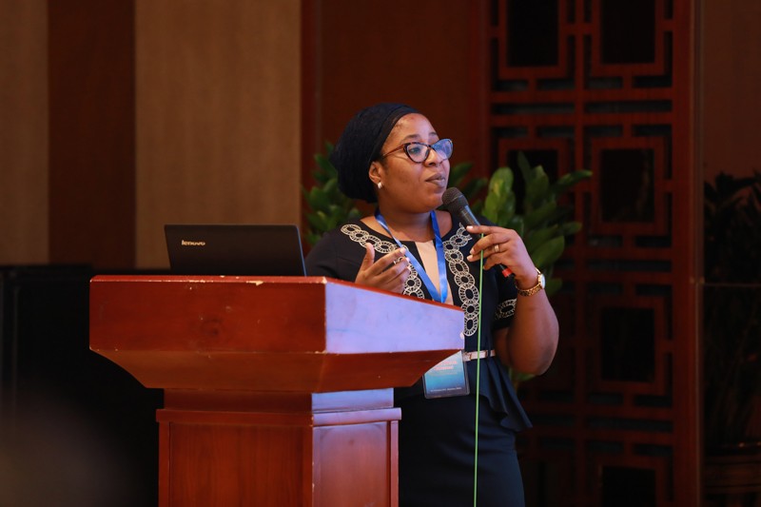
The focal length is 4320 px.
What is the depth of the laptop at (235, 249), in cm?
813.1
